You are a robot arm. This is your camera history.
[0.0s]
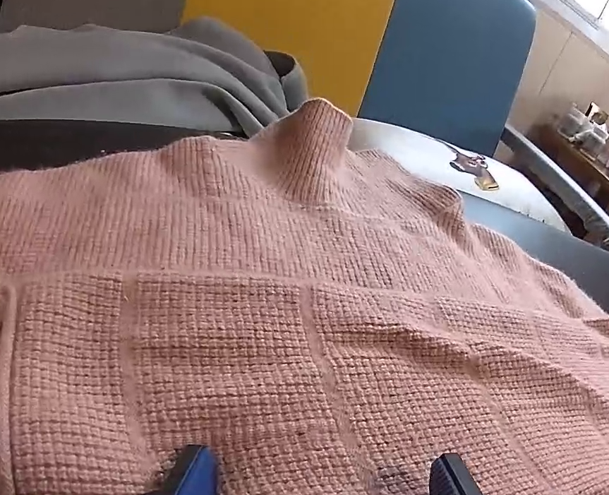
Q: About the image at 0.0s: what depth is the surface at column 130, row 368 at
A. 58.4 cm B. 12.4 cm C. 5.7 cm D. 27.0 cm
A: B
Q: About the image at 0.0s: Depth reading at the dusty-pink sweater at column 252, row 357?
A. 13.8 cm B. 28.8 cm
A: A
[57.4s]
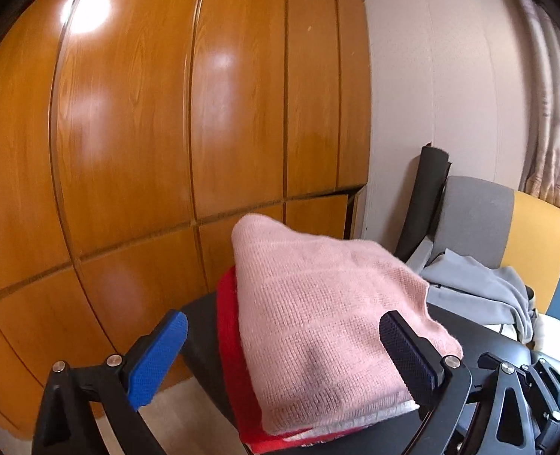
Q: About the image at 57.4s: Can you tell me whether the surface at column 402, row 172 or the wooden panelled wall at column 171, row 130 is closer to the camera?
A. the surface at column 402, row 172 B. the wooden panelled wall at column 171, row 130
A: B
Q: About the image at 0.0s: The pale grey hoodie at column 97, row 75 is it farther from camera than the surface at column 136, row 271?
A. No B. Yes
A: B
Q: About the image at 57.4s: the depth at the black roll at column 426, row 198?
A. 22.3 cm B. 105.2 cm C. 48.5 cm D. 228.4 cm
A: B
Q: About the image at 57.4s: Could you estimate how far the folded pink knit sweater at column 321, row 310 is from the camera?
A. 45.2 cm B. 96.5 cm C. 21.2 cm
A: C
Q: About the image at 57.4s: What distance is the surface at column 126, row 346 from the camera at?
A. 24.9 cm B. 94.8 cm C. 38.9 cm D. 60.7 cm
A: D
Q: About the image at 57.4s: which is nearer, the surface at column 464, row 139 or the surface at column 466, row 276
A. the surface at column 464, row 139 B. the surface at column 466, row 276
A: B
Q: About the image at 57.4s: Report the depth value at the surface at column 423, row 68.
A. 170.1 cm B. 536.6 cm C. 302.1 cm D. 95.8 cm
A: D
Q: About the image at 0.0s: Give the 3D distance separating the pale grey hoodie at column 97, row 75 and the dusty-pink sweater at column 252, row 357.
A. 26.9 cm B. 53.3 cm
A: B
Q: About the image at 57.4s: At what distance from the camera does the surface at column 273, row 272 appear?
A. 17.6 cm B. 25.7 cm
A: B
